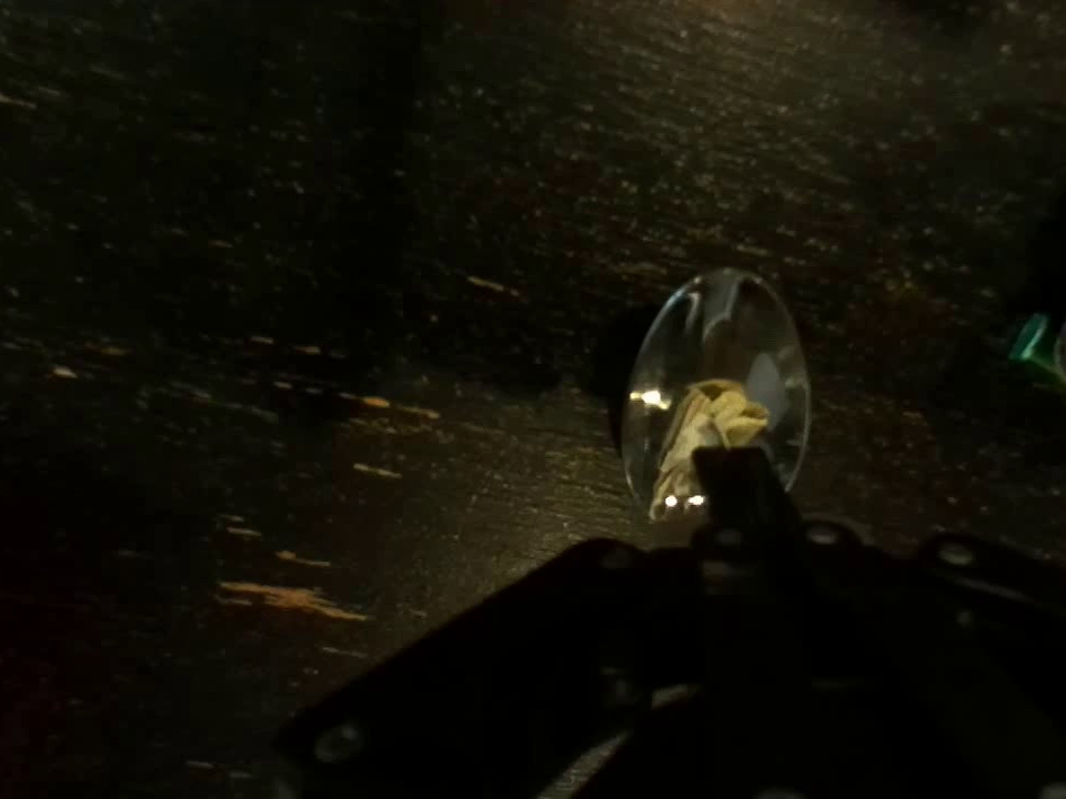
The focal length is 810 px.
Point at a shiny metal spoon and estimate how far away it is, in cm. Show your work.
Pixel: (721, 390)
Edge pixels: (623, 414), (805, 368)
Span in the image = √((805 - 623)² + (414 - 368)²) = 188 px
Physical span ≈ 3.8 cm
Distance = focal length · physical span / span in the image = 810 · 3.8 / 188 = 16.4 cm
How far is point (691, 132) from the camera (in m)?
0.17
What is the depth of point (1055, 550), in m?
0.21
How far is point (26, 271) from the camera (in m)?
0.17
